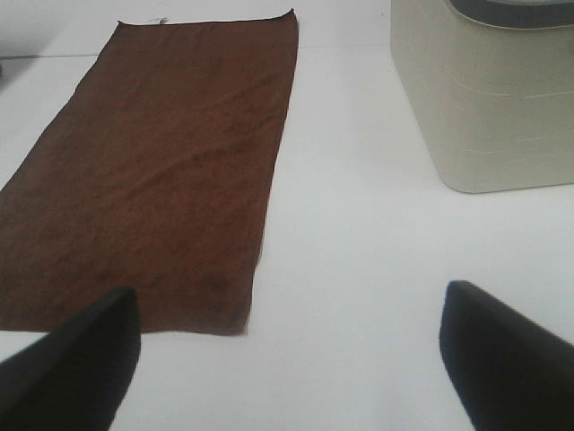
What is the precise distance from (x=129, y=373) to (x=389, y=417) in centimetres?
26.1

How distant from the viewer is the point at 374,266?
0.399 meters

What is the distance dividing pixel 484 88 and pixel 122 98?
439mm

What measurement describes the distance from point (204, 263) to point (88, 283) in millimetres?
104

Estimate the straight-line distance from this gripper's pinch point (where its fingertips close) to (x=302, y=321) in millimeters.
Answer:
261

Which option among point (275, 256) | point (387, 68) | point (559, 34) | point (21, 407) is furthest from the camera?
point (387, 68)

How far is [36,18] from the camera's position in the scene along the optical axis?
29.23 inches

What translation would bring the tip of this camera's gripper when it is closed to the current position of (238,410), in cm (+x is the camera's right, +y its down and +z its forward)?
(-3.6, 12.3, 21.1)

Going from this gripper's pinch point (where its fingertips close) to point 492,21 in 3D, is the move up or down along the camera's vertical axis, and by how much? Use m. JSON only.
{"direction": "up", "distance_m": 0.142}

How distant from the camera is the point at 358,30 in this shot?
0.644 metres

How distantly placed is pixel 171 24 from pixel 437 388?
0.620 metres

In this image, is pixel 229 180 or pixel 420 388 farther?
pixel 229 180

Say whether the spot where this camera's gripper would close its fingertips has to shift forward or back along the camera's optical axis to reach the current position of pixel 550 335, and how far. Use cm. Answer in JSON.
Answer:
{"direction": "back", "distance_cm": 3.3}

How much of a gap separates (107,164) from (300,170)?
21.6 cm

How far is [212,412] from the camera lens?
1.085ft

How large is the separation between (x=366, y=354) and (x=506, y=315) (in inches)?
10.67

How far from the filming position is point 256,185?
465 mm

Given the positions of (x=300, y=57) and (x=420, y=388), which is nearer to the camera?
(x=420, y=388)

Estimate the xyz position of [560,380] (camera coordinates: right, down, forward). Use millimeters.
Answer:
(45, 29, 74)

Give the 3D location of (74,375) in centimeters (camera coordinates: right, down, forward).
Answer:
(-4.1, 3.4, 8.7)

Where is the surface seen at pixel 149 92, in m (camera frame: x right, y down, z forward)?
(-0.179, -0.139, 0.585)

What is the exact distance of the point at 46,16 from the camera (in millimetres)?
744

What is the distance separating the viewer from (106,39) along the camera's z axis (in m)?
0.681

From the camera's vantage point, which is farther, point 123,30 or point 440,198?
point 123,30

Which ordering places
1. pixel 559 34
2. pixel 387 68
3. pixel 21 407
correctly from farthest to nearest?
pixel 387 68
pixel 559 34
pixel 21 407

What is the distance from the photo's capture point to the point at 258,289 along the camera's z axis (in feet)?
1.292

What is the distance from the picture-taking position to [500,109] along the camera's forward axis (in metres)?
0.339
